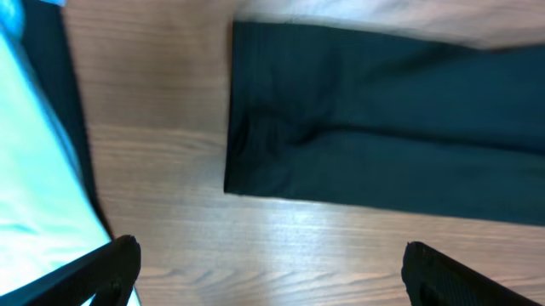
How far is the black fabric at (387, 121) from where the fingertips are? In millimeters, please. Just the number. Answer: 198
